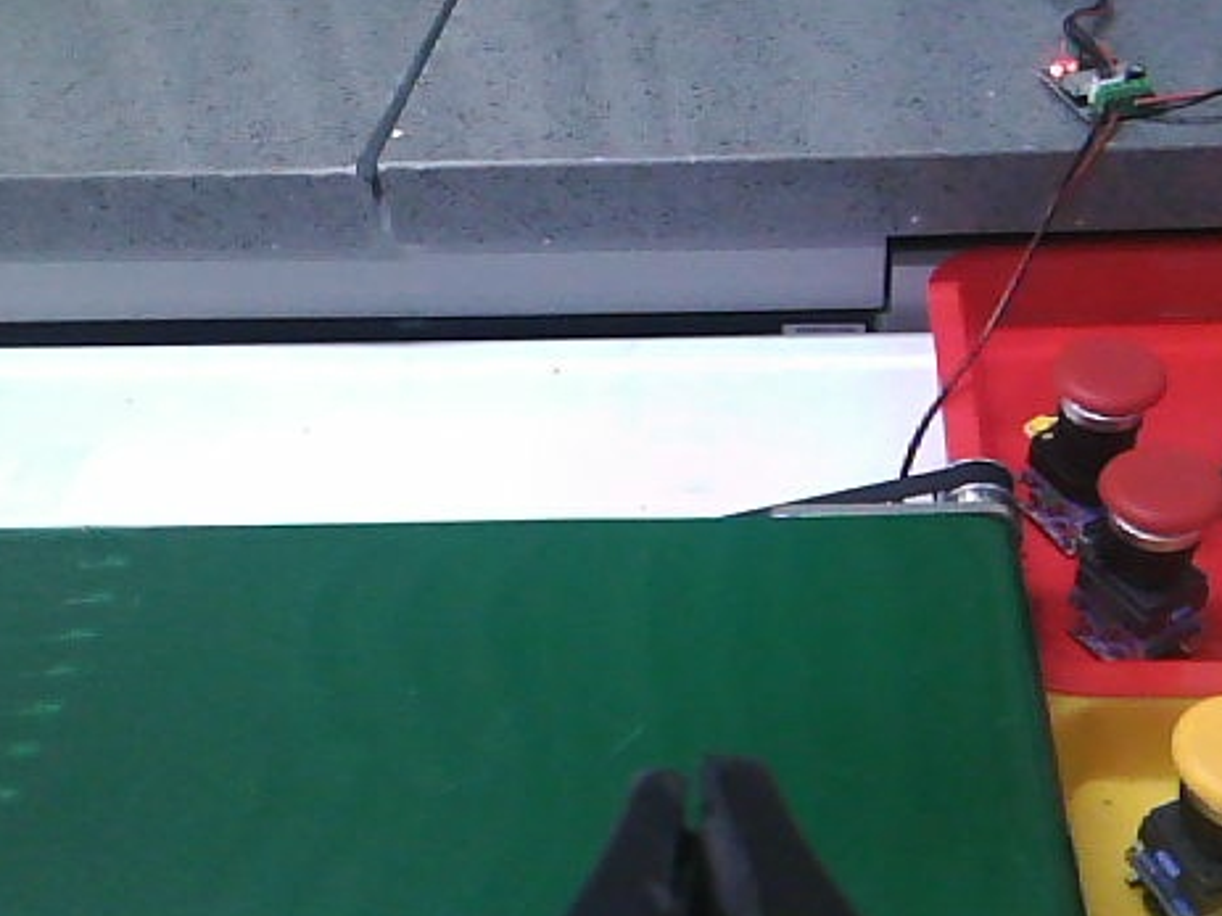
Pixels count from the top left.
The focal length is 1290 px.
Is the right half of the image free of the red cap at (1107, 373)? -> no
Which half of a non-mirrored copy of this photo contains the red cap at (1107, 373), right or left? -> right
